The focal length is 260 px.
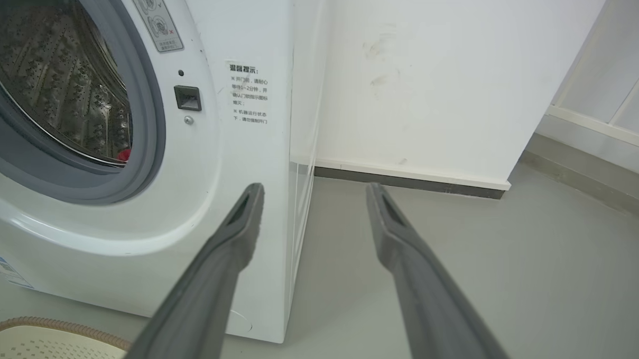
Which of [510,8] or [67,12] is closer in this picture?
[67,12]

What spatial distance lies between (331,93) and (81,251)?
27.37 inches

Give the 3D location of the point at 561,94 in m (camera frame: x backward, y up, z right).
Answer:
(-1.075, 0.358, 1.023)

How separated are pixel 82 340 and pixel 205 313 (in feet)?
1.58

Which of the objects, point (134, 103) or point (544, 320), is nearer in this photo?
point (134, 103)

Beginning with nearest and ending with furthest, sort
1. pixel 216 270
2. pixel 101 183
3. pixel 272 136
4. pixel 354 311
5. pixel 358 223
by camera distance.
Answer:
pixel 216 270
pixel 272 136
pixel 101 183
pixel 354 311
pixel 358 223

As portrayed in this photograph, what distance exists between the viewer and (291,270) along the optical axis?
0.42 meters

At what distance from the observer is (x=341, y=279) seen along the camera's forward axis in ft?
2.09

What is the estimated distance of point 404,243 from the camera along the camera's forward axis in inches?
3.18

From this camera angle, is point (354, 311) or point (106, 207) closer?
point (106, 207)

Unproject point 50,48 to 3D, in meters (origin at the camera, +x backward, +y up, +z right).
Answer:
(-0.488, 0.274, -0.564)

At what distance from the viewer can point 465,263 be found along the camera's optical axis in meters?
0.70

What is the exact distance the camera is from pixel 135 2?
0.627 ft

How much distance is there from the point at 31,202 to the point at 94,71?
406mm

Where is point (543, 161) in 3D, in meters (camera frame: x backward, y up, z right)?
(-1.096, 0.078, 0.949)

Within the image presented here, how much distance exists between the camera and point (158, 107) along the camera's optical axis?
0.801 feet

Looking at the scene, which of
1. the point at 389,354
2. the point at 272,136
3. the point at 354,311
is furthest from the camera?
the point at 354,311

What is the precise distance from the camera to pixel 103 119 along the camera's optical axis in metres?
0.58

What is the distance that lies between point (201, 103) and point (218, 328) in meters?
0.22

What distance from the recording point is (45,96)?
0.48 metres

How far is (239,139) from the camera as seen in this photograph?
9.13 inches

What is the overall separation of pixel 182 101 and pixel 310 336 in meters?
0.50

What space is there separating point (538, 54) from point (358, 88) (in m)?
0.47
